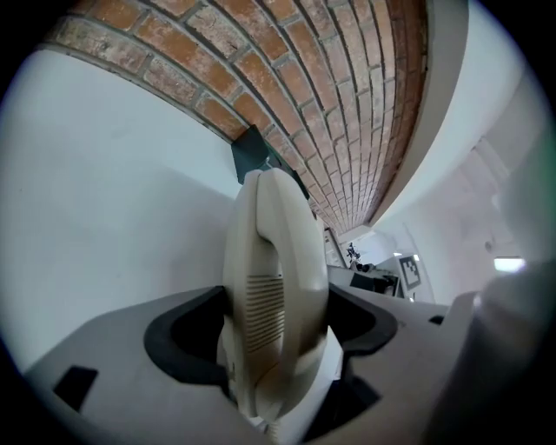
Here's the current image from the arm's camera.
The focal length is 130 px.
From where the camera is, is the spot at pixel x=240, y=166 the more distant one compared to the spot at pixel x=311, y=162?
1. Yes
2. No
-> 2
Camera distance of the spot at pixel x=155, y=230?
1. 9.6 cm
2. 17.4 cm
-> 1
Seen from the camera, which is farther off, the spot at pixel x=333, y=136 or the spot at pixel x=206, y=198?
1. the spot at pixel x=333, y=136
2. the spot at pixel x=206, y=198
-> 1
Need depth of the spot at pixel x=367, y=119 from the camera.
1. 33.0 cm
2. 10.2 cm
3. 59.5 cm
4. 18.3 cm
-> 1
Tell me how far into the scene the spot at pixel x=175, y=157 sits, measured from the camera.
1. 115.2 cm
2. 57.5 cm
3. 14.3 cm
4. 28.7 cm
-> 3
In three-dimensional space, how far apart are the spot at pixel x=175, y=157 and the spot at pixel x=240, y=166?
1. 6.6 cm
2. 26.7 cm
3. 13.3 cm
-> 3
